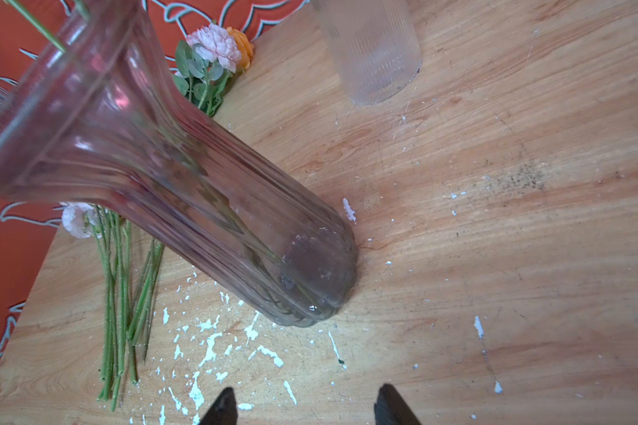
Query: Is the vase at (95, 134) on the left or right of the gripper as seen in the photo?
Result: left
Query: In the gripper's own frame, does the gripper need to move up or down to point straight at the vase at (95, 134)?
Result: up
